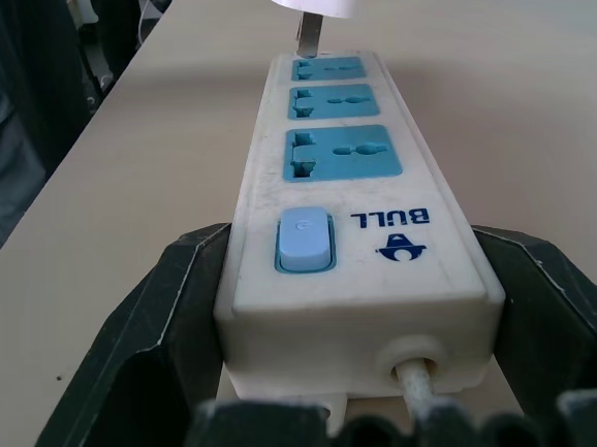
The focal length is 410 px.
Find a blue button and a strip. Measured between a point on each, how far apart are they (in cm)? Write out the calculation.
Blue button: pixel (303, 241), depth ~ 8.1 cm
Strip: pixel (343, 199), depth ~ 9.7 cm
Gap in the image plane ~ 1.2 cm
Depth gap = 9.7 - 8.1 = 1.6 cm
Total distance = sqrt(gap in the image plane**2 + depth gap**2) = sqrt(1.2**2 + 1.6**2) = 2.0 cm
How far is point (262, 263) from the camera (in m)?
0.081
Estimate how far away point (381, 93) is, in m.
0.153
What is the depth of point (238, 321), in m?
0.072
